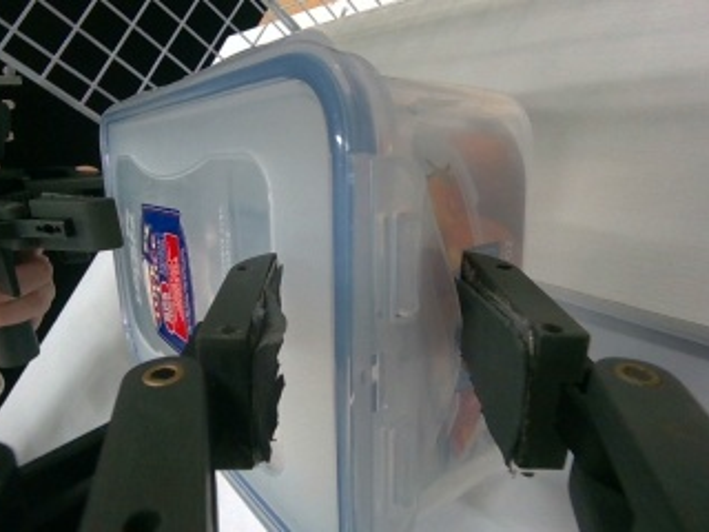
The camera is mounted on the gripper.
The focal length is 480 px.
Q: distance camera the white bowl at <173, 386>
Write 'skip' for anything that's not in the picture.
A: skip
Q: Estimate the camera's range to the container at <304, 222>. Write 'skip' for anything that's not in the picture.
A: 9.6 cm
